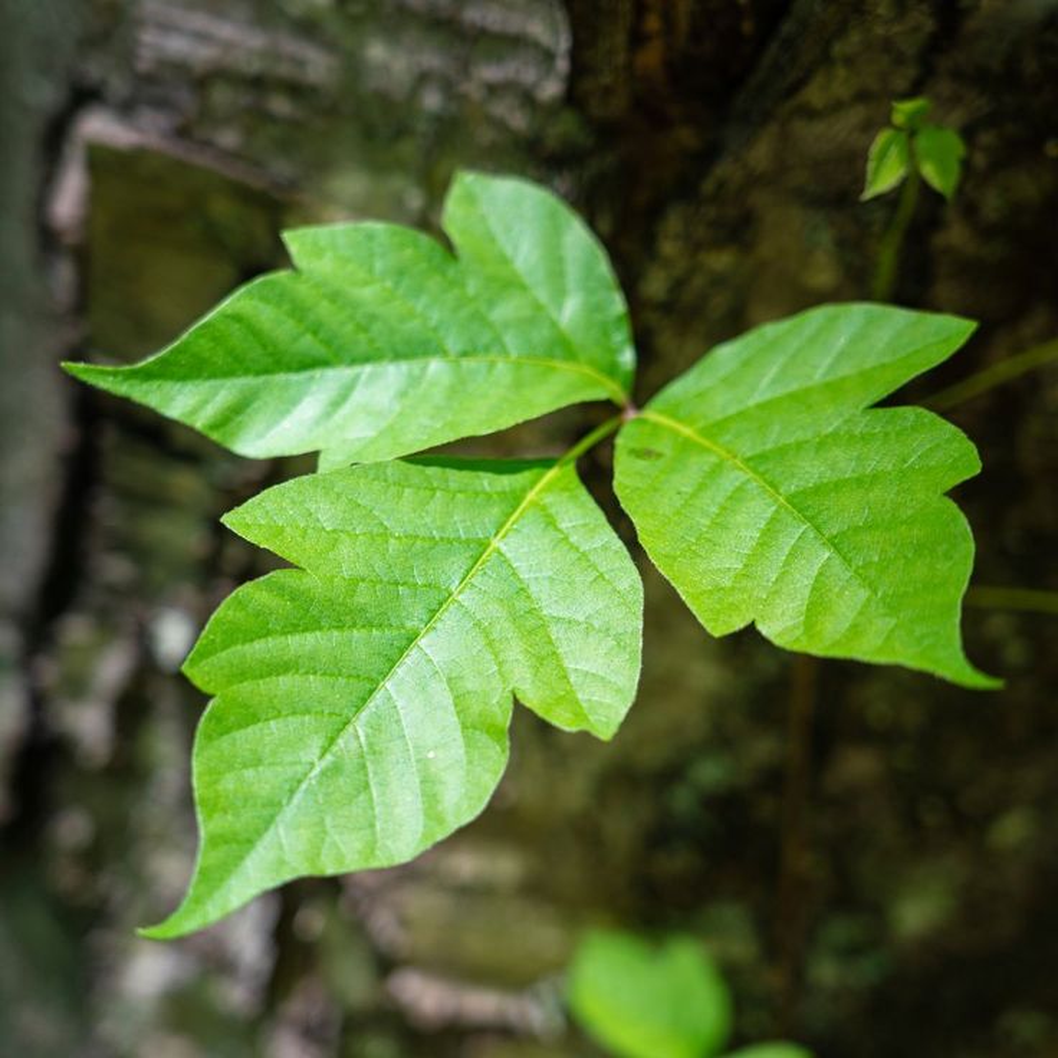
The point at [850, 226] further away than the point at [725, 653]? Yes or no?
No
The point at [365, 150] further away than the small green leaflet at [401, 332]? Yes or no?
Yes
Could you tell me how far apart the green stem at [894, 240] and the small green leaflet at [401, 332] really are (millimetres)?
Approximately 81mm
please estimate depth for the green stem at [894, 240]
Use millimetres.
Approximately 224mm
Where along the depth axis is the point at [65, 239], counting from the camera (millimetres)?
Approximately 256mm
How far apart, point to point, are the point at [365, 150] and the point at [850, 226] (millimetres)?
Approximately 82mm
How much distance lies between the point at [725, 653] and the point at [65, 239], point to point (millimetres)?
Approximately 144mm
